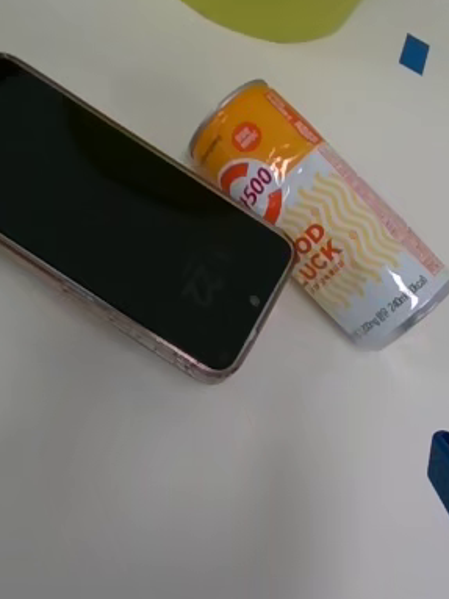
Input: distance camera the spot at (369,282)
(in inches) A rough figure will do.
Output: 10 in.
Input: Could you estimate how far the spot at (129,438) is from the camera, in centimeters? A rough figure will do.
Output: 25 cm.
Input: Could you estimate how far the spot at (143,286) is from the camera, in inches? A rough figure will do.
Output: 9 in.
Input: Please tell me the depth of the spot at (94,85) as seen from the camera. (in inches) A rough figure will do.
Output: 13 in.
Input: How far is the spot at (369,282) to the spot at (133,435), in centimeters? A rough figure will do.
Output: 12 cm.
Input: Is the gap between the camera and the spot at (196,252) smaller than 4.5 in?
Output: No.
